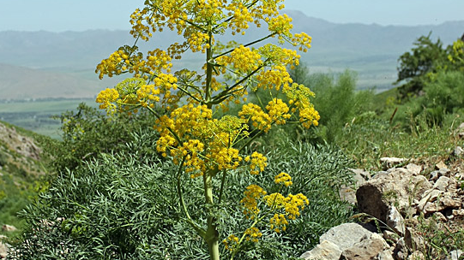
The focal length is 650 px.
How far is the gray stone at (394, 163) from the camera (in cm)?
666.0
